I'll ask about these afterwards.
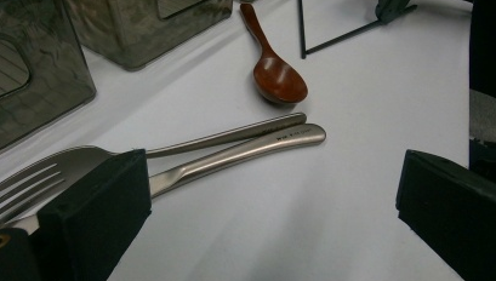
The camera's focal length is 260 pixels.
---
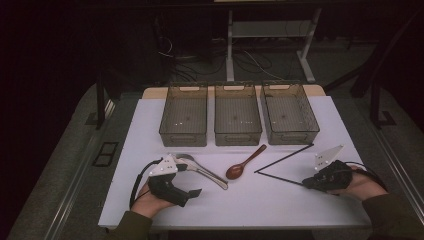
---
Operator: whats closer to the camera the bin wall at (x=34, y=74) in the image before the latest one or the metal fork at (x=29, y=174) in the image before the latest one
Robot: metal fork
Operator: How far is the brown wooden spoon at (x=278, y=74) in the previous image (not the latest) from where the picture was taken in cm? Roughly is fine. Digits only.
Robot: 21
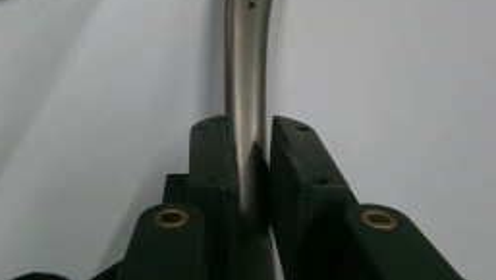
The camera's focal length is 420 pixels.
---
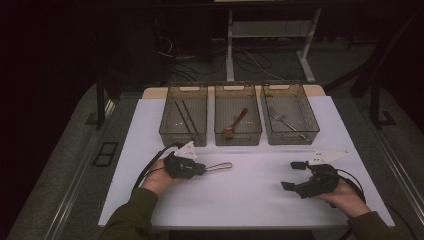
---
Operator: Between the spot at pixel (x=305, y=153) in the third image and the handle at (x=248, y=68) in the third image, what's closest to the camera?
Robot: spot at pixel (x=305, y=153) in the third image
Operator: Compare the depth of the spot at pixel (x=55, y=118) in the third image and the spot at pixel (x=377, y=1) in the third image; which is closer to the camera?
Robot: spot at pixel (x=55, y=118) in the third image
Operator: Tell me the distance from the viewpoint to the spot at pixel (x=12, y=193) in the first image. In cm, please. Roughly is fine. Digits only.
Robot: 13
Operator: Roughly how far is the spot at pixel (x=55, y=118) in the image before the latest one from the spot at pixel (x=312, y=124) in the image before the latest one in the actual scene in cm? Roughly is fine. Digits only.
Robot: 8
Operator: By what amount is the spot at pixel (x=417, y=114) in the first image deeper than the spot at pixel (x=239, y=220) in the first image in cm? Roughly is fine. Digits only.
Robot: 8
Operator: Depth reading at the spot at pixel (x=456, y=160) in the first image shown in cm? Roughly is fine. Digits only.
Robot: 20
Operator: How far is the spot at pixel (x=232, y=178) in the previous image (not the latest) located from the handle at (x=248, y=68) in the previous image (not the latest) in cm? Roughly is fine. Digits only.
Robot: 4
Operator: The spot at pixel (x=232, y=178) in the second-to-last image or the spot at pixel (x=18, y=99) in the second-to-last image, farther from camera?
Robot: spot at pixel (x=18, y=99) in the second-to-last image
